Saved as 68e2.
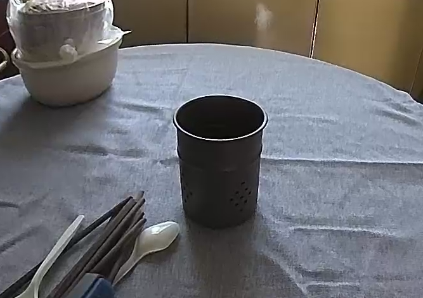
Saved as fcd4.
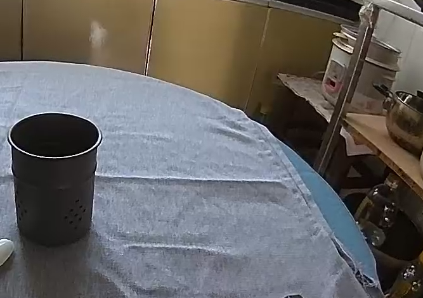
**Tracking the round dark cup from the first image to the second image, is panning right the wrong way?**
Yes

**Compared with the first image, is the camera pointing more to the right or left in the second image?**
Right

